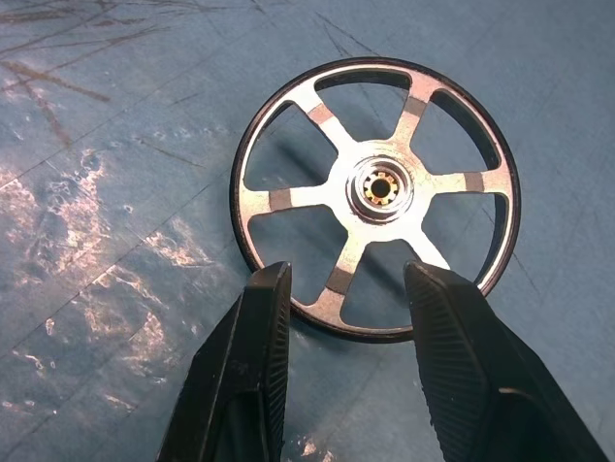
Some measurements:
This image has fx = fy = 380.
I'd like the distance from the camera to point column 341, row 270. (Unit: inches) Roughly 4.2 in.
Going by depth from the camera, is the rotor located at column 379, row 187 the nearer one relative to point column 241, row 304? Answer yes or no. no
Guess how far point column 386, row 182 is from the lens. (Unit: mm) 110 mm, roughly.
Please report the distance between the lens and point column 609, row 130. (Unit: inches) Approximately 8.5 in.
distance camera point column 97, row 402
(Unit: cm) Roughly 9.5 cm.
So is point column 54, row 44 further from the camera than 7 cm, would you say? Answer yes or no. yes
